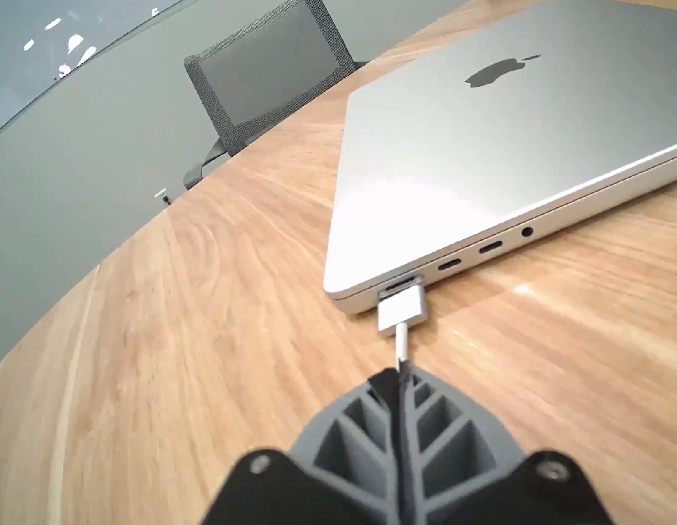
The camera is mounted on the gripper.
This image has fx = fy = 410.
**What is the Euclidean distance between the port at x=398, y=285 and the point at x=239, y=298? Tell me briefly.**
Around 10.6 cm.

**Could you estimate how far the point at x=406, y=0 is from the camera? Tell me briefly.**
I'd say 228.7 cm.

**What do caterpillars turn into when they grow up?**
Caterpillars turn into butterflies or moths.

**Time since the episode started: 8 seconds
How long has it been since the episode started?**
8 seconds.

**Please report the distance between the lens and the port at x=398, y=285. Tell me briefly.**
Looks like 14.7 cm.

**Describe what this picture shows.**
A gripper holds a white cable whose connector is at the side of a closed silver laptop on a wooden table, with a mesh-backed chair behind it.

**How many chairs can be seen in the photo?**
There is one chair in view.

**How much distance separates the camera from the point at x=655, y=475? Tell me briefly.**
Approximately 6.5 cm.

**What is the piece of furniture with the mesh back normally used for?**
It is normally used for sitting on.

